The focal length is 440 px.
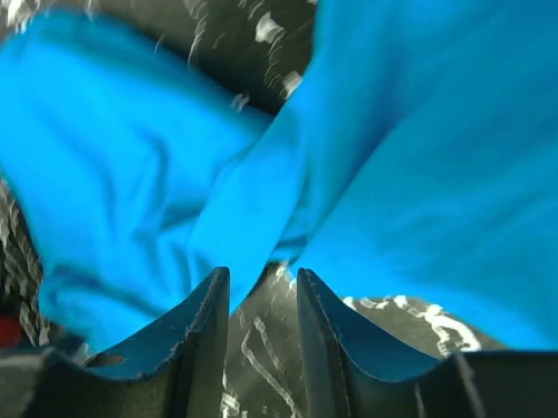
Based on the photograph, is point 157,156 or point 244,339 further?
point 244,339

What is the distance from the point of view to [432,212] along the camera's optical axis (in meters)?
0.169

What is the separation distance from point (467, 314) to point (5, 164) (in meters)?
0.366

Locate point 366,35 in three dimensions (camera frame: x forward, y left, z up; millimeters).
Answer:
(179, -35, 70)

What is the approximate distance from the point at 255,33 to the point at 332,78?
0.067m

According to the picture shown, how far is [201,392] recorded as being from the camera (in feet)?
0.282

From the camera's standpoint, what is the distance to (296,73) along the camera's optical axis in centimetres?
22.5

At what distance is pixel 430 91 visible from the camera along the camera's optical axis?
0.583 feet

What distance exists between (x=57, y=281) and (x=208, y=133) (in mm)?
253

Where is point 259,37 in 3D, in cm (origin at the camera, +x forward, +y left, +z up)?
(22.8, 1.0, 8.9)

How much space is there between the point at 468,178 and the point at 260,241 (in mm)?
109

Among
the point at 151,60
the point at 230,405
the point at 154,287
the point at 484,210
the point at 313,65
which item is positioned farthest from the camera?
the point at 230,405

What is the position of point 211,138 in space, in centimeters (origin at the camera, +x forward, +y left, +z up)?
(23.2, 3.6, 3.7)

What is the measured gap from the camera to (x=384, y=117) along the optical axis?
185 mm

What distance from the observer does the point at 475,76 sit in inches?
6.72

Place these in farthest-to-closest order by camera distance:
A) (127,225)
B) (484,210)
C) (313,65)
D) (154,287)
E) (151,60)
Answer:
(154,287)
(127,225)
(151,60)
(313,65)
(484,210)

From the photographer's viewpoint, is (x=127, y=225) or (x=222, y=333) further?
(x=127, y=225)

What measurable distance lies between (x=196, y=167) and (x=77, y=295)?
201 millimetres

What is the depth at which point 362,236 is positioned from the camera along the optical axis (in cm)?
17.9

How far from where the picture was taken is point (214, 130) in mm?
227

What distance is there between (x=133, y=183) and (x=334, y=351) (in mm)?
245

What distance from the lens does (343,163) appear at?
0.614ft

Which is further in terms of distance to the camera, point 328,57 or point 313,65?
point 313,65
